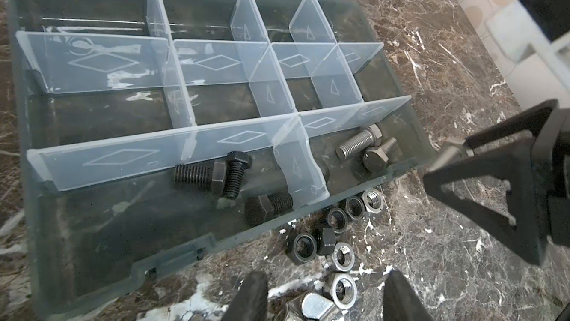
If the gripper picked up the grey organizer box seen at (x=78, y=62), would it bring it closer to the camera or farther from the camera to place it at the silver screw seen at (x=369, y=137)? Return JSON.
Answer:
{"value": "farther"}
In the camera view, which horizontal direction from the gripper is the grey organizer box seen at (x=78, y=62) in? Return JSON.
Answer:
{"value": "left"}
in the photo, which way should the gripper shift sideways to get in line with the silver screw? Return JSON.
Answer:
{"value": "right"}
